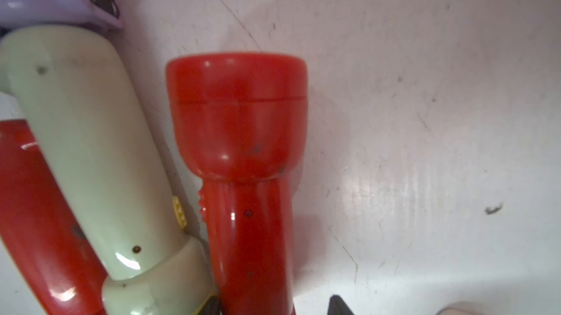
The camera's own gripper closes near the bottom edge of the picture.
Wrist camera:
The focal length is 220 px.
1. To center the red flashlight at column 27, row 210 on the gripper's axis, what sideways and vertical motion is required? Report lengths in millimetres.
left by 107, then up by 38
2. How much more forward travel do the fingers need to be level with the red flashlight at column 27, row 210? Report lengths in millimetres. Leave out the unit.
14
